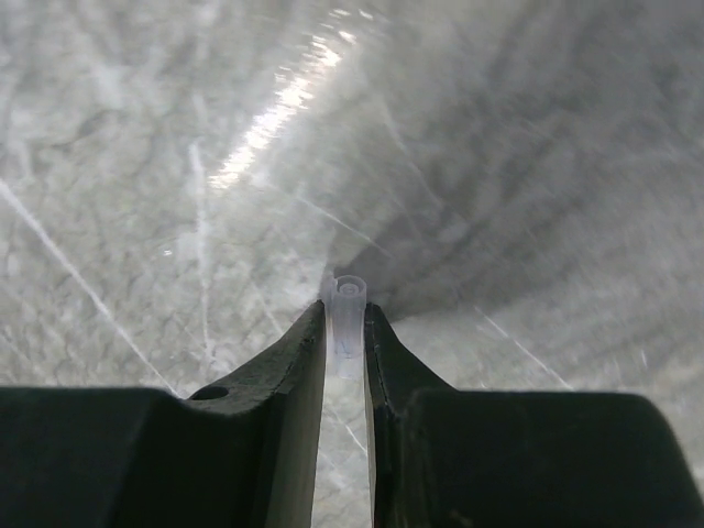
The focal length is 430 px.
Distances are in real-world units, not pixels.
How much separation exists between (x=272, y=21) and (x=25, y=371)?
0.22 metres

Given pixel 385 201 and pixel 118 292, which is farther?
pixel 118 292

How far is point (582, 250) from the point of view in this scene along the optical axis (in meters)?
0.12

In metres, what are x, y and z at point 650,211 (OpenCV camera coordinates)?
(0.076, -0.013, 0.111)

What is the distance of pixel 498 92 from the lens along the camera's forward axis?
0.342 ft

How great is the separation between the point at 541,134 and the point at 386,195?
4.3cm

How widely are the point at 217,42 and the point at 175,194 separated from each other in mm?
51

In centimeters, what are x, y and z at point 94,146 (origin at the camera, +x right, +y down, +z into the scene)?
(-8.6, -3.7, 13.8)

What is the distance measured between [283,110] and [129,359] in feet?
0.47

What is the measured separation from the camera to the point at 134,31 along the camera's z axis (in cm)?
11.5

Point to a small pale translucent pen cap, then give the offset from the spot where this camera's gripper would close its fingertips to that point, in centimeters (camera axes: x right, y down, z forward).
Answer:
[349, 311], offset (0.1, -0.1, 0.1)

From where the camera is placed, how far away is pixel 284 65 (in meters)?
0.11

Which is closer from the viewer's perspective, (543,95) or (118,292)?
(543,95)

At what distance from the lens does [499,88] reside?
10.4cm

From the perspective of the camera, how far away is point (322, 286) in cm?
14.9

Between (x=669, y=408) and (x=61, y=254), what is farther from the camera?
(x=61, y=254)

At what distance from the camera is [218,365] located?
0.607 feet

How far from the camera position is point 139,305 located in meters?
0.17
